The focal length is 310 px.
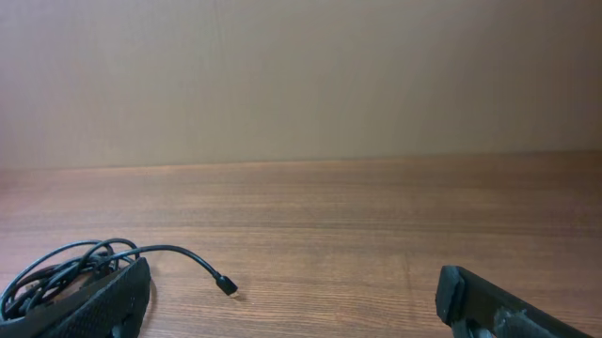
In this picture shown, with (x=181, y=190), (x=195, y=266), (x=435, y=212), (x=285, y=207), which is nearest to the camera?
(x=195, y=266)

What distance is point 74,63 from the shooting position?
0.615 meters

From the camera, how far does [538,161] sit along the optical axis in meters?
0.544

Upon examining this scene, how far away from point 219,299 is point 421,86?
484mm

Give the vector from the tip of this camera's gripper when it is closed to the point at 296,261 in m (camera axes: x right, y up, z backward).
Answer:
(-0.001, -0.079, -0.277)

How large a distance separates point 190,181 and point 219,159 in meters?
0.094

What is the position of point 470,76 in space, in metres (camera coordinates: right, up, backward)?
(0.308, 0.164, -0.540)

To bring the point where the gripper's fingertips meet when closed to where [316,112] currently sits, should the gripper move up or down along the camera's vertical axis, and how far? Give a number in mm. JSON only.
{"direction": "up", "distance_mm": 145}

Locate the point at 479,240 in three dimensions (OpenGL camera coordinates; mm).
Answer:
(223, -90, -373)

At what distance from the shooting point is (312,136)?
62.5cm

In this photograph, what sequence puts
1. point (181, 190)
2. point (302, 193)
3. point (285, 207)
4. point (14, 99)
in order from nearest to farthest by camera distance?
point (285, 207) < point (302, 193) < point (181, 190) < point (14, 99)

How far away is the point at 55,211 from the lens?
0.540 meters

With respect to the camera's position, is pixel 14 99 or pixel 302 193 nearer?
pixel 302 193

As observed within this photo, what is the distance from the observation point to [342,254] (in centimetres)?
37.4

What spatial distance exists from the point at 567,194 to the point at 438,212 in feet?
0.645

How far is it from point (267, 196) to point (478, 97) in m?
0.422

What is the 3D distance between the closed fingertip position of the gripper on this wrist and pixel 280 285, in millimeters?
262

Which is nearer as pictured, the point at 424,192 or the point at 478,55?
the point at 424,192

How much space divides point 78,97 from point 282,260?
0.591 metres

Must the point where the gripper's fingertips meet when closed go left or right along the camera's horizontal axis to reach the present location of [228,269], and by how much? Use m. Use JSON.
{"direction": "left", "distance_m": 0.084}

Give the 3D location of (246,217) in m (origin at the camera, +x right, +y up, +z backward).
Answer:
(-0.078, -0.075, -0.468)

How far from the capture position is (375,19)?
51.9 cm

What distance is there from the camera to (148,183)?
2.002ft

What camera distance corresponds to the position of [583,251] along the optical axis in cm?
34.3

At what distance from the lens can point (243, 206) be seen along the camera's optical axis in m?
0.501

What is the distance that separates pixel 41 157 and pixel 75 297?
0.870 meters

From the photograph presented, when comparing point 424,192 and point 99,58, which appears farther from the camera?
point 99,58
